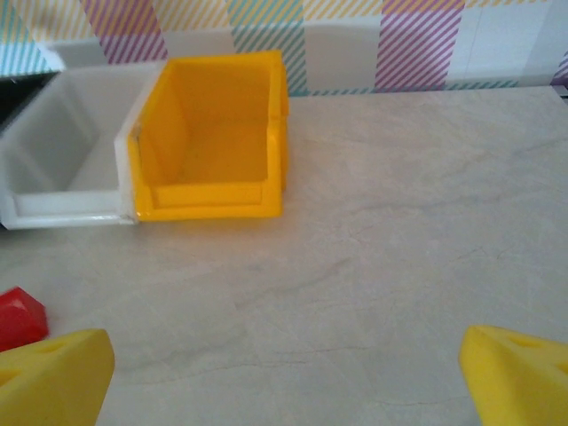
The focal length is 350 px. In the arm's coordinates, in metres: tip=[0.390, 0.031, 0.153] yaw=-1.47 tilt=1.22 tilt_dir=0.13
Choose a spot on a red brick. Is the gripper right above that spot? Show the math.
Red brick: pixel (18, 317)
Going straight down, the gripper lands: below the picture
Offset right in the picture: about -0.197 m
Offset up in the picture: about 0.076 m
Picture right, in the arm's axes = (cos(yaw), sin(yaw)) = (cos(-1.47), sin(-1.47)) = (0.101, -0.995)
Picture up, in the arm's axes = (-sin(yaw), cos(yaw)) = (0.995, 0.101)
Move = offset right * picture right + offset up * picture up = -0.197 * (0.101, -0.995) + 0.076 * (0.995, 0.101) = (0.056, 0.204) m
Target = tip + move = (0.390, 0.031) + (0.056, 0.204) = (0.446, 0.235) m
Distance to move = sqrt(0.056^2 + 0.204^2) = 0.212 m
Lined up (within 0.02 m)? 0.212 >= 0.02, so no
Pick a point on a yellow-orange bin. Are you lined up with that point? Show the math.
Yellow-orange bin: pixel (203, 202)
Going straight down, the gripper lands: below the picture
Offset right in the picture: about -0.073 m
Offset up in the picture: about 0.162 m
Picture right, in the arm's axes = (cos(yaw), sin(yaw)) = (cos(-1.47), sin(-1.47)) = (0.101, -0.995)
Picture up, in the arm's axes = (-sin(yaw), cos(yaw)) = (0.995, 0.101)
Move = offset right * picture right + offset up * picture up = -0.073 * (0.101, -0.995) + 0.162 * (0.995, 0.101) = (0.154, 0.089) m
Target = tip + move = (0.390, 0.031) + (0.154, 0.089) = (0.544, 0.120) m
Distance to move = sqrt(0.154^2 + 0.089^2) = 0.178 m
Lined up (within 0.02 m)? 0.178 >= 0.02, so no
